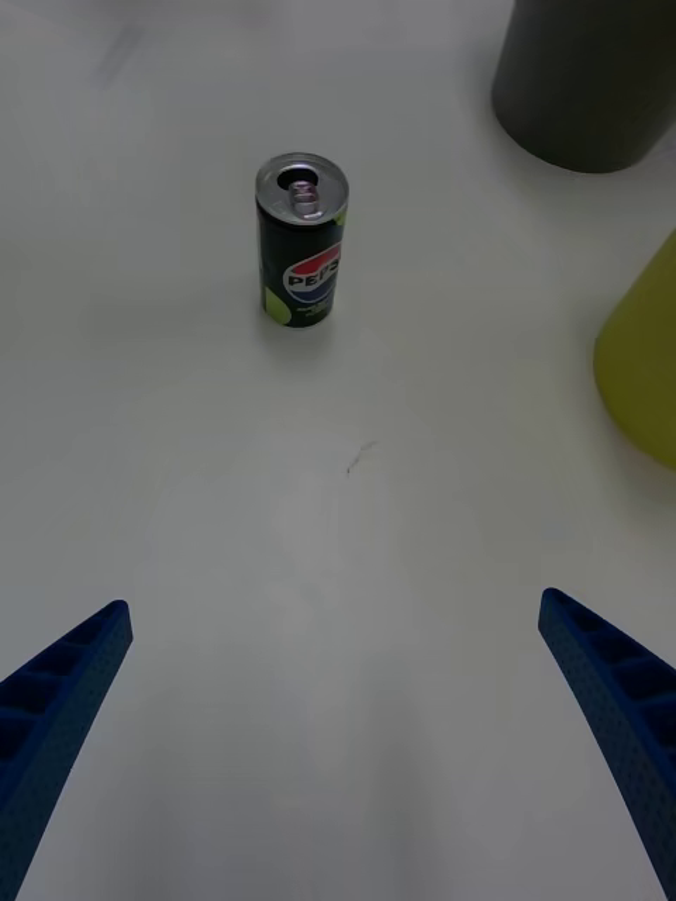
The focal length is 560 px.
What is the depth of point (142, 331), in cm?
36.6
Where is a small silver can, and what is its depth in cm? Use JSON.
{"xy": [302, 241], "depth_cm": 30.4}
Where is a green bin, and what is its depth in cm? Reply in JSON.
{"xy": [644, 365], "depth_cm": 34.1}
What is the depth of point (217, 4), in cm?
49.6
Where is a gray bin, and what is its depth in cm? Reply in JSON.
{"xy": [589, 80], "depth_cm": 40.2}
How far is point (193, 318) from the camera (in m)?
0.38
